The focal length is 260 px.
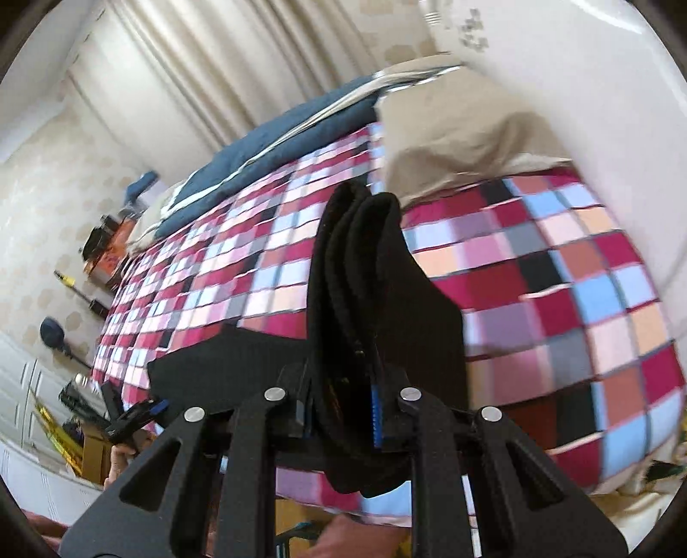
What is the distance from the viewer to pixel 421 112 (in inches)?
18.97

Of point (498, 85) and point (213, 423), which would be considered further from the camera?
point (498, 85)

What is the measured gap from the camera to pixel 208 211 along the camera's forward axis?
1032mm

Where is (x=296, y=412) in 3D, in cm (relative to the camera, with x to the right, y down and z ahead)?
(-1.5, 4.3, 7.4)

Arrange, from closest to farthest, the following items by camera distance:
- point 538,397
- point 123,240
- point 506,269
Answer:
point 538,397 < point 506,269 < point 123,240

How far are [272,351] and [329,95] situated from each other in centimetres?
89.9

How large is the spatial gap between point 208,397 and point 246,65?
1.764 m

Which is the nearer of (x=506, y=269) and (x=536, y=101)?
(x=506, y=269)

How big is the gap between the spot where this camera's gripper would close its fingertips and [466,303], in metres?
0.238

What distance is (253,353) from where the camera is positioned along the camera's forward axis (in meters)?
0.423

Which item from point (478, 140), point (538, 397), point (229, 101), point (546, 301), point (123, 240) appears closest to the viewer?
point (538, 397)

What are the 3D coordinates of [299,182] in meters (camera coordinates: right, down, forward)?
(-0.136, -0.289, 0.769)

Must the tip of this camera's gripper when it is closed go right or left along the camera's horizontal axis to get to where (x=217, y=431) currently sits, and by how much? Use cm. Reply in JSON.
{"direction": "left", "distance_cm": 4.0}

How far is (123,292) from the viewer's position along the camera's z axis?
1098 mm

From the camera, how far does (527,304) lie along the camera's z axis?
0.868ft

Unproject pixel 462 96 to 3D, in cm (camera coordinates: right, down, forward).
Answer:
(25.8, -39.0, 43.1)

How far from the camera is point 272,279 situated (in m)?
0.539

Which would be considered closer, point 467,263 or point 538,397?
point 538,397

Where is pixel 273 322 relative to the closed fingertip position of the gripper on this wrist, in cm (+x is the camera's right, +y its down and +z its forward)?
(-12.8, 4.7, 33.2)

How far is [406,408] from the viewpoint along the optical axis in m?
0.074

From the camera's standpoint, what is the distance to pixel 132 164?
1.729m

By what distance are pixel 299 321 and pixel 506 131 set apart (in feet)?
1.587

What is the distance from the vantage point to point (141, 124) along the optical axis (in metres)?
1.351

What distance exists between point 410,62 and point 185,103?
1.492 m

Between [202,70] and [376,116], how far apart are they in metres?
1.364

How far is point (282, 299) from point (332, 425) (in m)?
0.419

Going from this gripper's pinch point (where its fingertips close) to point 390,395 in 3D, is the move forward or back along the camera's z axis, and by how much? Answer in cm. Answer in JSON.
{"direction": "back", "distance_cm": 4.8}
